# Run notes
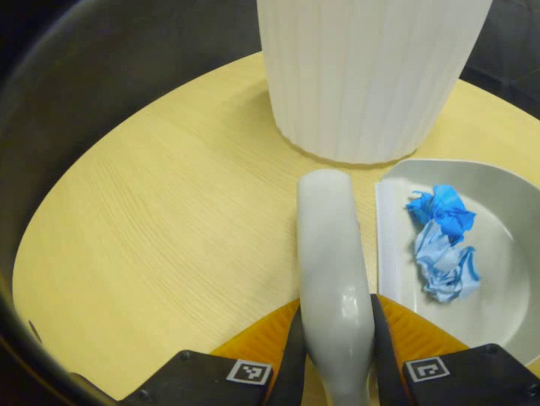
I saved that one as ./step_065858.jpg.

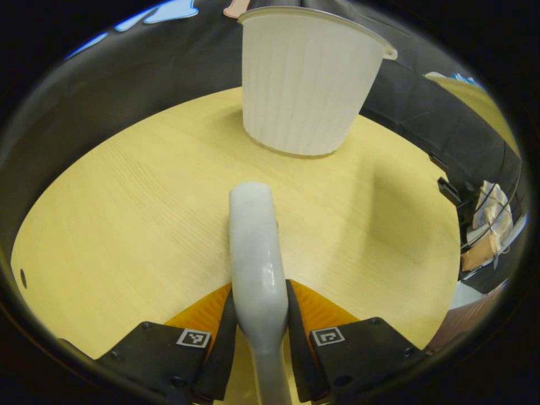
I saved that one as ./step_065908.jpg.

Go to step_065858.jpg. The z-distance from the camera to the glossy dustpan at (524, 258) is 0.115 m.
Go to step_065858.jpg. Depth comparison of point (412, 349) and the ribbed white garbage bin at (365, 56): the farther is the ribbed white garbage bin at (365, 56).
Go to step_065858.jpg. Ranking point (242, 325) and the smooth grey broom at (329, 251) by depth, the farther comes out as point (242, 325).
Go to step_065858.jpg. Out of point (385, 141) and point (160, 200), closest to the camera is point (385, 141).
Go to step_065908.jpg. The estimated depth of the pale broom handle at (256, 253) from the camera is 0.114 m.
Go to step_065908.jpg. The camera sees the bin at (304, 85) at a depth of 0.159 m.
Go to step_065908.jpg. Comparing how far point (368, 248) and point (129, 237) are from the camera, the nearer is point (129, 237).
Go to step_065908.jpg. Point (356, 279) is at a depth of 0.161 m.
